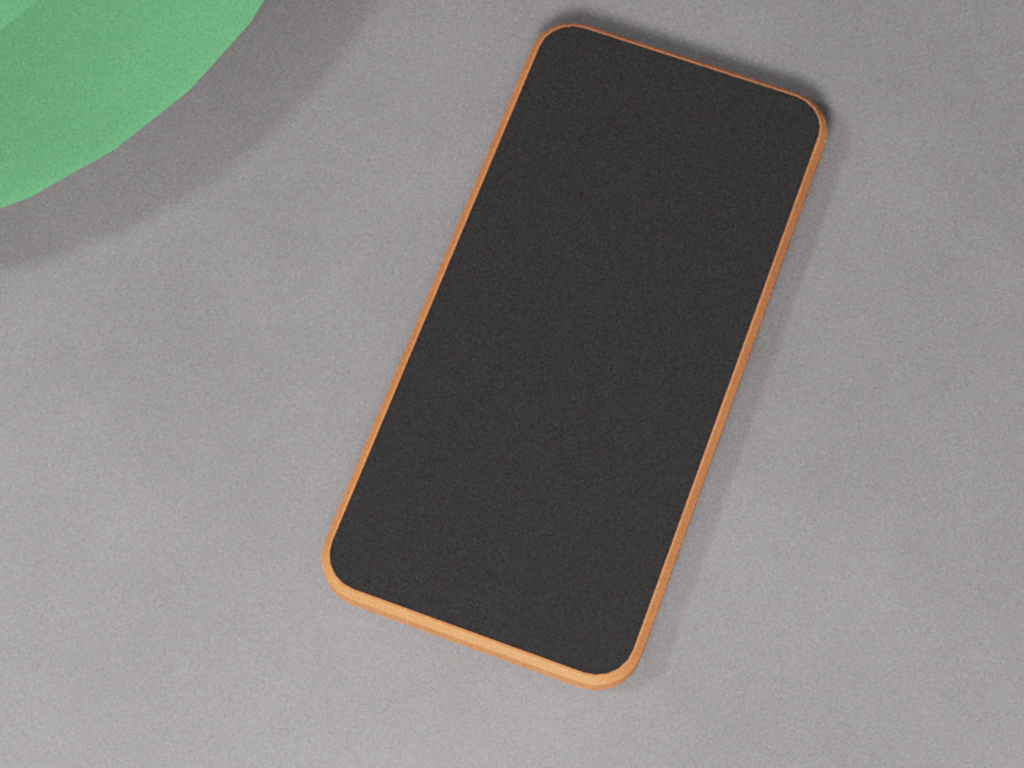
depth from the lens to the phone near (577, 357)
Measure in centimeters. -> About 51.1 cm from the camera.
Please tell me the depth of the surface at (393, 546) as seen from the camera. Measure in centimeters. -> I'd say 49.4 cm.
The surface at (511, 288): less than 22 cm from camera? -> no
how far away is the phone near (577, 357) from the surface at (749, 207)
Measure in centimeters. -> Looks like 5.7 cm.
